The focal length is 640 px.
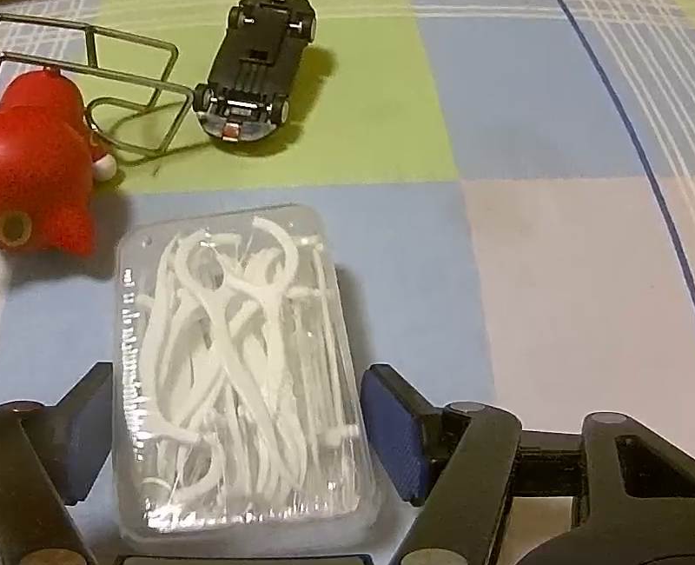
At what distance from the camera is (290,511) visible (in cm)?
11.8

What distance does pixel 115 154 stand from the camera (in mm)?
219

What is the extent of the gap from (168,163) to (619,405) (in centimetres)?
16.6

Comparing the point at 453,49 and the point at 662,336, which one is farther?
the point at 453,49

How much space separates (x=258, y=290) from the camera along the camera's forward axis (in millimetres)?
142

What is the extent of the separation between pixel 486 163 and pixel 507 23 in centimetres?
9.0

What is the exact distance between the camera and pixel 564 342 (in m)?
0.183

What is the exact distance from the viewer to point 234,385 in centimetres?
12.9

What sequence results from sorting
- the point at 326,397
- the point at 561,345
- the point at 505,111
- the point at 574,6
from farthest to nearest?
the point at 574,6 > the point at 505,111 > the point at 561,345 > the point at 326,397

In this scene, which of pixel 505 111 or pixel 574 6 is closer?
pixel 505 111

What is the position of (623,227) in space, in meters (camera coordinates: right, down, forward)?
(0.094, -0.017, 0.206)

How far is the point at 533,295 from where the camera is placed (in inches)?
7.54

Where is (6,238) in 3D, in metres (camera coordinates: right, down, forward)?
(-0.098, -0.011, 0.169)

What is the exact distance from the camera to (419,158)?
0.723 feet

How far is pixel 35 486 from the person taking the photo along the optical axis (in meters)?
0.072

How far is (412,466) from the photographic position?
0.340 ft

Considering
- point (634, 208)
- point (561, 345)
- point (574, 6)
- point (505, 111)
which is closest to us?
point (561, 345)

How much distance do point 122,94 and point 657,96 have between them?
22.1 centimetres

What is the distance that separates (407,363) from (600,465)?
0.328 ft

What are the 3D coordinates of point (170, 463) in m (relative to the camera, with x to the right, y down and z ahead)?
(-0.033, 0.036, 0.120)

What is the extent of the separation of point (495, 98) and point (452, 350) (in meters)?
0.109

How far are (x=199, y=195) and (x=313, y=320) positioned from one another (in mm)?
91
